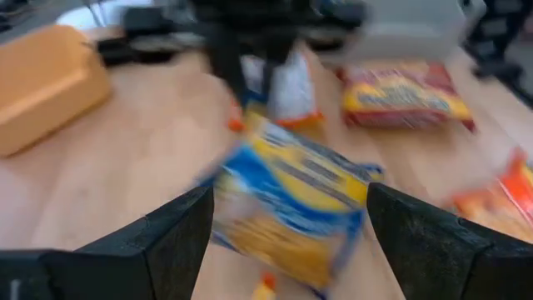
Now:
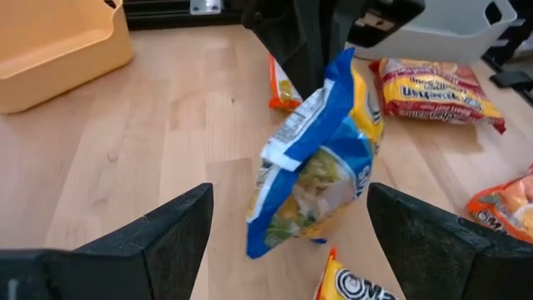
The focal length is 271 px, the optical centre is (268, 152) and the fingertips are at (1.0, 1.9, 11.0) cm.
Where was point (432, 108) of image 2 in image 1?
[394, 115]
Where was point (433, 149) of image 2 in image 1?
[401, 155]
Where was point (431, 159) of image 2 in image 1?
[400, 167]
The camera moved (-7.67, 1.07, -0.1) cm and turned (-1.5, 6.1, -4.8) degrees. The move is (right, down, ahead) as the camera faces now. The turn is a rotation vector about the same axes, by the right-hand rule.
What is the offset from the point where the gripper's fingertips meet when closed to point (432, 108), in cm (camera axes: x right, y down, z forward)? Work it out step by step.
In image 1: (394, 115)
Lens distortion: small
Corrected for the turn = (394, 115) rotated by (1.5, -6.1, 4.8) degrees = (364, 119)
Shift in x = 364 - 432 = -68 px
Pixels from centre = 364 - 268 = 96 px
Depth = (focal length · move right - pixels from centre · move ahead) / shift = (271 · (-7.67) - 96 · (-0.1)) / (-68) = (-2078.57 - (-9.6)) / (-68) = -2068.97 / (-68) = 30.4 cm
Right of the camera ≈ 18.6 cm
Down from the camera ≈ -5.0 cm
From the fingertips = (right, down, depth) - fingertips = (18.6, -5.0, 30.4) - (1.0, 1.9, 11.0) = (17.6, -6.9, 19.4) cm
Would closing now pinch that exact spot? no
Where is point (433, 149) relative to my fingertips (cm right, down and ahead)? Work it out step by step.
In image 1: (401, 155)
Lens distortion: small
Corrected for the turn = (401, 155) rotated by (1.5, -6.1, 4.8) degrees = (366, 157)
Shift in x = 366 - 433 = -67 px
Pixels from centre = 366 - 268 = 98 px
Depth = (focal length · move right - pixels from centre · move ahead) / shift = (271 · (-7.67) - 98 · (-0.1)) / (-67) = (-2078.57 - (-9.8)) / (-67) = -2068.77 / (-67) = 30.9 cm
Right of the camera ≈ 19.0 cm
Down from the camera ≈ -0.3 cm
From the fingertips = (right, down, depth) - fingertips = (19.0, -0.3, 30.9) - (1.0, 1.9, 11.0) = (18.0, -2.2, 19.9) cm
Would closing now pinch that exact spot? no
